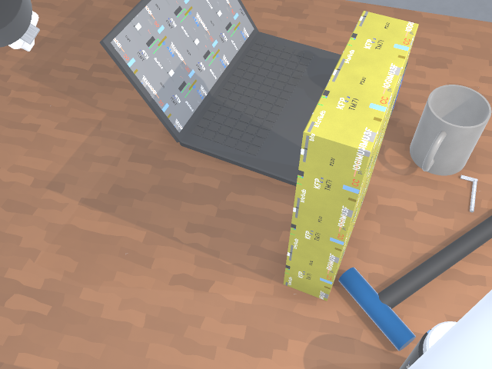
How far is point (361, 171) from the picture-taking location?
461 millimetres

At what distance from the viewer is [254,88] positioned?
89.0cm

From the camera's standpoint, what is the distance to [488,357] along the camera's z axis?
237 millimetres

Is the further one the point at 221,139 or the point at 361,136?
the point at 221,139

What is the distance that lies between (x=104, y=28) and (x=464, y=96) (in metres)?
0.662

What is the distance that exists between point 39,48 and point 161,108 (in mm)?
342

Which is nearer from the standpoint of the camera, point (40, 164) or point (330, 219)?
point (330, 219)

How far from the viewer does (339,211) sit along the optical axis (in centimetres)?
51.7

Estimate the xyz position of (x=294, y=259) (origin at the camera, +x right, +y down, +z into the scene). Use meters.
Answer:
(0.057, 0.089, 0.623)

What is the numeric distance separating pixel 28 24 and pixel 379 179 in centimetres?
52.2

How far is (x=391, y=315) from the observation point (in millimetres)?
630

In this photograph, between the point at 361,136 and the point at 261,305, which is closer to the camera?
the point at 361,136

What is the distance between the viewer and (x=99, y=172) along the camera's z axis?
79.5cm

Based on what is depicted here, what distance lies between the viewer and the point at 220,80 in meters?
0.898

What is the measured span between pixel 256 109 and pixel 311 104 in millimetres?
93

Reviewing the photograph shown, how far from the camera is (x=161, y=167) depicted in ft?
2.631

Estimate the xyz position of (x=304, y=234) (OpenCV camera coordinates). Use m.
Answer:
(0.064, 0.055, 0.573)
